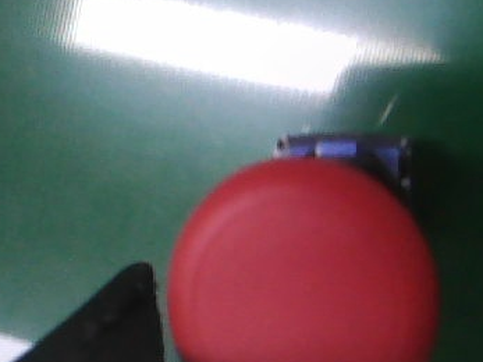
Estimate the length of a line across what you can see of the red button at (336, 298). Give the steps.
Real span ≈ 3.8 cm
Edges: (169, 298), (437, 298)
Span in pixels = 437 - 169 = 268 px
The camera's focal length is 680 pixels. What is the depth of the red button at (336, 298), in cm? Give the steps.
Distance = focal length × real span / span in pixels = 680 × 3.8 / 268 = 9.6 cm
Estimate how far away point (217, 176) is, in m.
0.171
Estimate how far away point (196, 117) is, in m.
0.171
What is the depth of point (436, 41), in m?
0.163
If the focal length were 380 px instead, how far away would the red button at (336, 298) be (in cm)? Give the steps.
Distance = focal length × real span / span in pixels = 380 × 3.8 / 268 = 5.4 cm
